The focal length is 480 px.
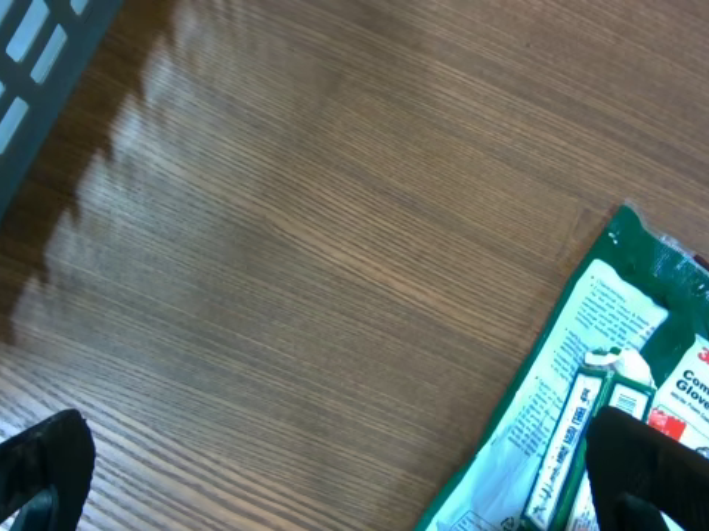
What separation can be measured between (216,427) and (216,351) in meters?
0.040

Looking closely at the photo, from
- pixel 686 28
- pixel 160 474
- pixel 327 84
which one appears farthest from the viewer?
pixel 686 28

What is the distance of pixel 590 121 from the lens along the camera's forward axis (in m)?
0.298

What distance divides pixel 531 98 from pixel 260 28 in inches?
6.55

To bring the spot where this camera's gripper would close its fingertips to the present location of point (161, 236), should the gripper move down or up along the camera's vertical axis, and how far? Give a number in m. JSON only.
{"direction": "up", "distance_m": 0.050}

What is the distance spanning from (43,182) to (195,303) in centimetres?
10.5

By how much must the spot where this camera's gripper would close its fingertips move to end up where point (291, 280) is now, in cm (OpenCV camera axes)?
(-3.2, -2.5, 17.1)

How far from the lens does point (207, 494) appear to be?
252mm

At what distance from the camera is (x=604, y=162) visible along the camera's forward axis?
0.974 feet

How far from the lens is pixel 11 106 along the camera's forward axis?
0.213 metres

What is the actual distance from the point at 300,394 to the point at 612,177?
22.8 centimetres

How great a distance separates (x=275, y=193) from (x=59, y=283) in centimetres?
12.5

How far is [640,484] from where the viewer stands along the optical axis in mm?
76

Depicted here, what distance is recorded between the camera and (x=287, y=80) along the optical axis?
0.275m

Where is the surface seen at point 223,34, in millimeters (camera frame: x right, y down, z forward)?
(-75, -132, 272)

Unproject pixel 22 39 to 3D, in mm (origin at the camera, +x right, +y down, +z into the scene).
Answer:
(-142, -97, 199)

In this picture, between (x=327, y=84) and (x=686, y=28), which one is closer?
(x=327, y=84)

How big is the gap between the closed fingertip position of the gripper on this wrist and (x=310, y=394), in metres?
0.173

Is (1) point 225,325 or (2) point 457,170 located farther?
(2) point 457,170

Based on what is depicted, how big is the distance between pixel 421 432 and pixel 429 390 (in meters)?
0.024

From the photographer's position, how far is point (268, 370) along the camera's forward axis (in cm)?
26.0

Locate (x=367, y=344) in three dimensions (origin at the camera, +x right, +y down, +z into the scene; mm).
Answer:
(7, 44, 268)

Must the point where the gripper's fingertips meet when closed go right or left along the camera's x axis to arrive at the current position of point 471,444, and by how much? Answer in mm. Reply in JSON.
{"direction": "right", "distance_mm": 70}

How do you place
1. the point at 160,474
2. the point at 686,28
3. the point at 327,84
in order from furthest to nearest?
the point at 686,28 > the point at 327,84 > the point at 160,474

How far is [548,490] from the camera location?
0.256 m

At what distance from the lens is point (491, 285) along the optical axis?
0.921 feet
